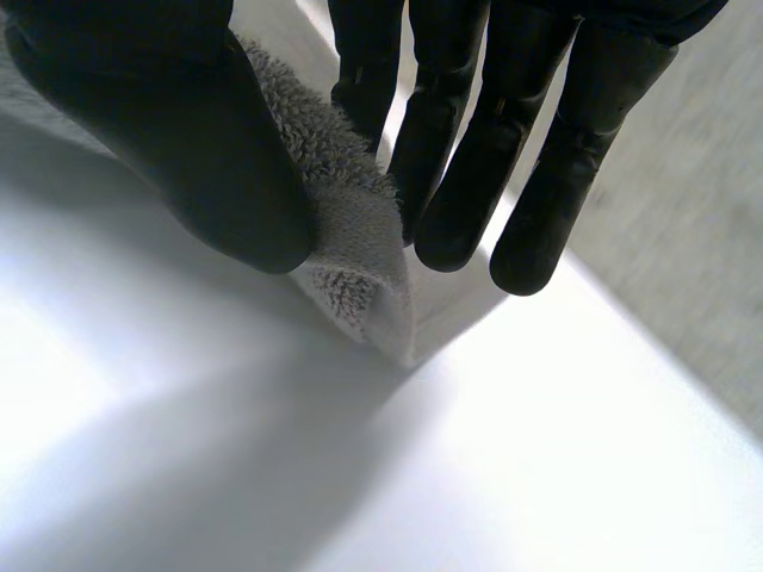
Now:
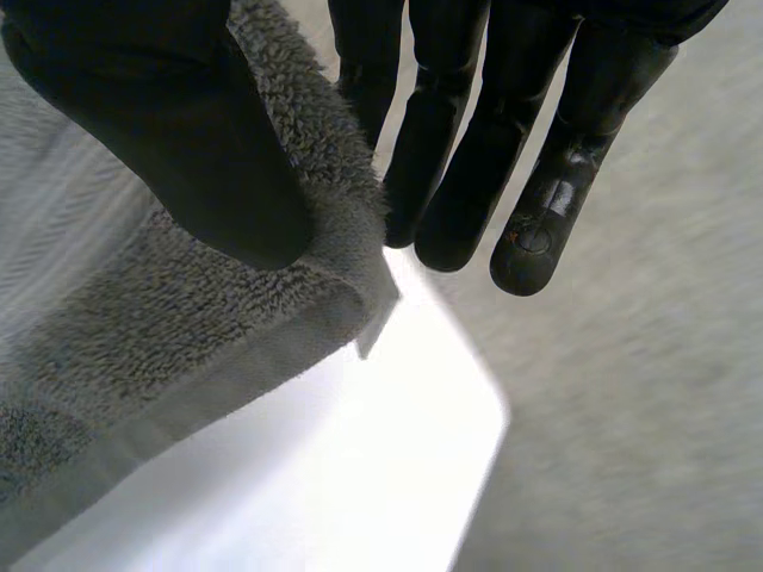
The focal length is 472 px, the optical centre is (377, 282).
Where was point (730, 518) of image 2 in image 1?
out of view
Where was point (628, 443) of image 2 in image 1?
out of view
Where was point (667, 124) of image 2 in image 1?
out of view
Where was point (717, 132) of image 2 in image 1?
out of view
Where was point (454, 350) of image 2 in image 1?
[750, 456]
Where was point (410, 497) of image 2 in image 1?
out of view
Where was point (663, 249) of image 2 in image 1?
out of view
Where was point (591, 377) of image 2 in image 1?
out of view
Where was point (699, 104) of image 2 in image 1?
out of view
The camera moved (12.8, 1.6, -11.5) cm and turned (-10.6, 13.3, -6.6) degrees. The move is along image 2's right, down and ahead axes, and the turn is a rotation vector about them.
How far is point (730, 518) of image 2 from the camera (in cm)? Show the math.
In image 1: out of view, so can't triangulate
Depth by eye ≈ 64.4 cm
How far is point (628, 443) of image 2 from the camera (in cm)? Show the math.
In image 1: out of view, so can't triangulate
Depth by eye ≈ 67.7 cm
